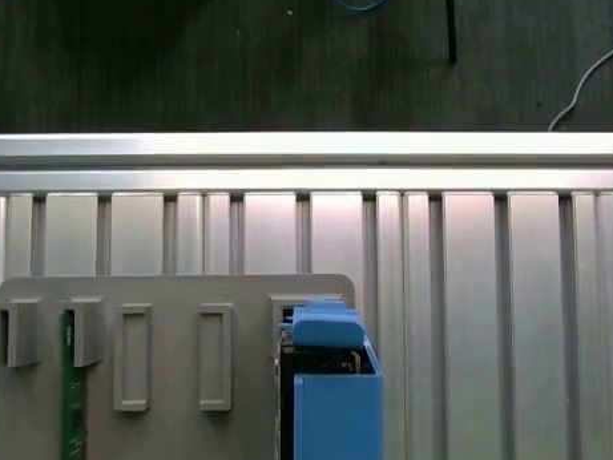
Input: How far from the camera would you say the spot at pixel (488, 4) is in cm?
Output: 124.3 centimetres
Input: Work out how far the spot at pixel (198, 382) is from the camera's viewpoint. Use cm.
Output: 29.0 centimetres
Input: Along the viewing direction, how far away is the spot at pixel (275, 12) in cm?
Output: 120.8 centimetres
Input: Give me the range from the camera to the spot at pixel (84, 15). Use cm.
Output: 118.3 centimetres
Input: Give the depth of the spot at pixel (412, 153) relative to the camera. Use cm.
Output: 32.4 centimetres
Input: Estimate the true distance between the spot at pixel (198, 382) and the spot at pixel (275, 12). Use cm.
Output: 108.1 centimetres
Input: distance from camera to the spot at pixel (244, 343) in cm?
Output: 29.4 centimetres
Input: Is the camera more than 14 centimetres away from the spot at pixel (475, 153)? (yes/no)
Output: yes
